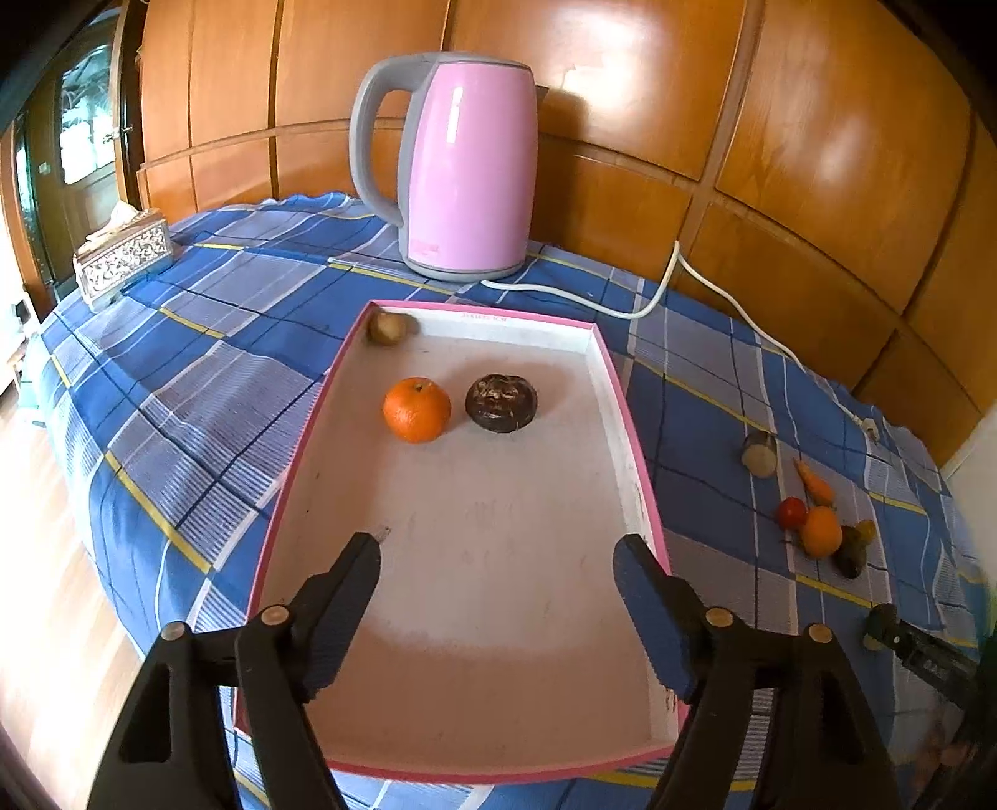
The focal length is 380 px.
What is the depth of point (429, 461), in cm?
22.1
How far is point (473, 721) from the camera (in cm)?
13.1
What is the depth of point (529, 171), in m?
0.315
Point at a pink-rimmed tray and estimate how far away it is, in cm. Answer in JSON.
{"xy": [496, 659], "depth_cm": 15.2}
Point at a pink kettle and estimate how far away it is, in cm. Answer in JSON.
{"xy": [462, 212], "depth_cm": 31.8}
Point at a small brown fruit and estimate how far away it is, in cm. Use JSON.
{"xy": [386, 327], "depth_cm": 27.3}
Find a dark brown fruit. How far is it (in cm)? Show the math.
Pixel: (500, 403)
Opposite edges: (465, 400), (537, 407)
Span in the image = √((537 − 465)² + (407 − 400)²) = 72 px
True span ≈ 4.4 cm
Distance from the camera = focal length × true span ÷ span in the image = 380 × 4.4 ÷ 72 = 23.2 cm
